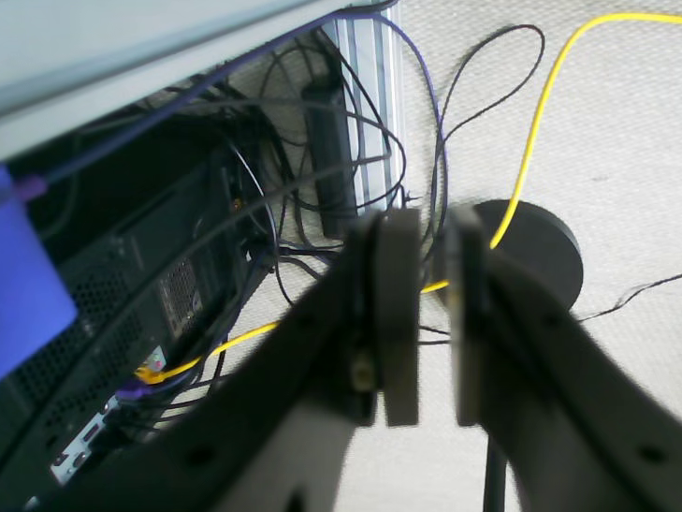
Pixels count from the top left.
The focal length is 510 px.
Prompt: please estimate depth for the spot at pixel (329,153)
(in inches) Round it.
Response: 28 inches.

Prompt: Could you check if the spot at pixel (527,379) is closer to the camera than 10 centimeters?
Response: Yep.

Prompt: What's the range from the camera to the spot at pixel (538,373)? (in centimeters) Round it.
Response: 7 centimeters.

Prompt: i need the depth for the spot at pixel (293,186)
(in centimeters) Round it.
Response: 74 centimeters.

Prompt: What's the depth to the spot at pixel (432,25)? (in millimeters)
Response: 604 millimeters.

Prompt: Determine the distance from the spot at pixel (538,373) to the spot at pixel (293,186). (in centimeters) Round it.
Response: 69 centimeters.

